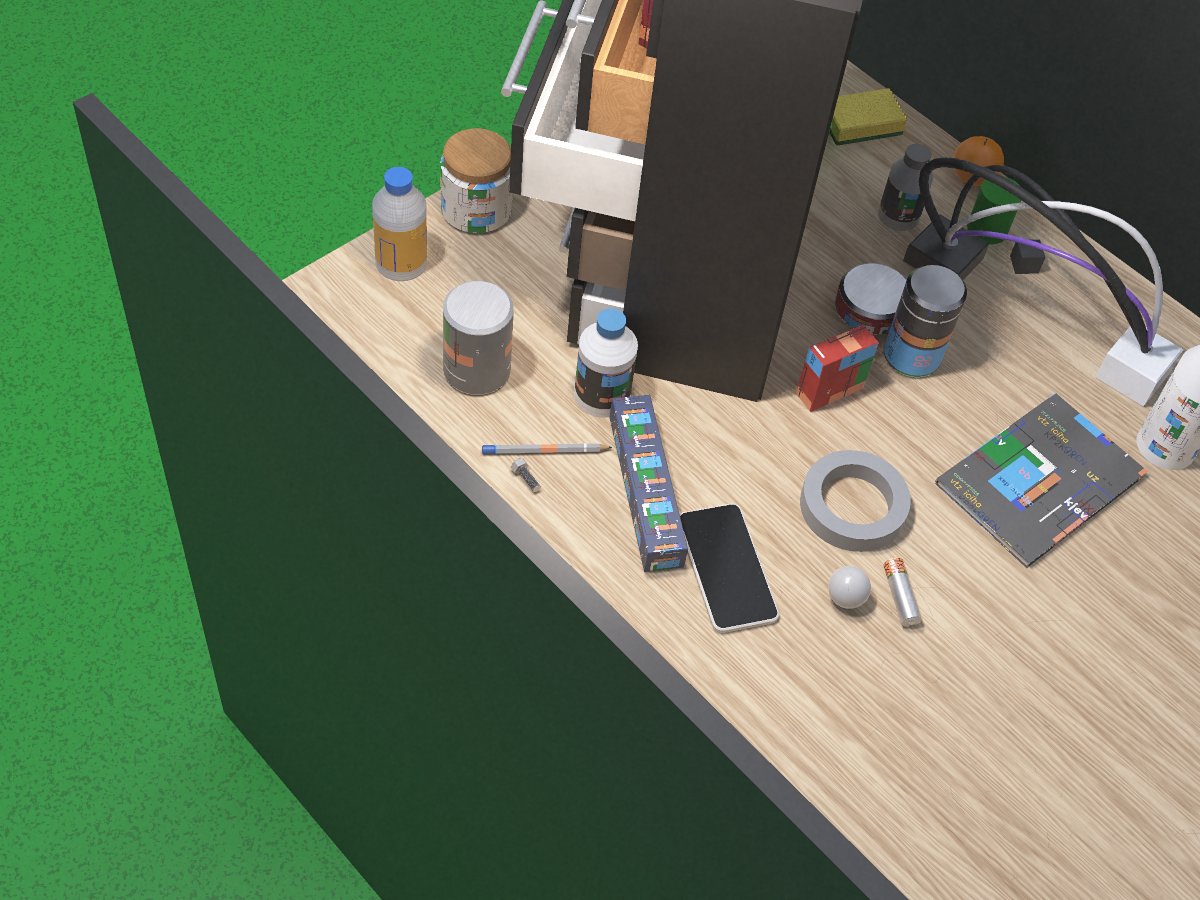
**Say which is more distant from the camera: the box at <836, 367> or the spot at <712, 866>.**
the box at <836, 367>

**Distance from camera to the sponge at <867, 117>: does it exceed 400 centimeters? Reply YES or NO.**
NO

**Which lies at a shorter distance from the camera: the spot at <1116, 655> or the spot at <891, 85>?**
the spot at <1116, 655>

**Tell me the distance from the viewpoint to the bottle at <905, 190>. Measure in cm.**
191 centimeters

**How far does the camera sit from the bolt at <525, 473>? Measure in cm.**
170 centimeters

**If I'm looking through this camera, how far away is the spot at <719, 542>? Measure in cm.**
168 centimeters

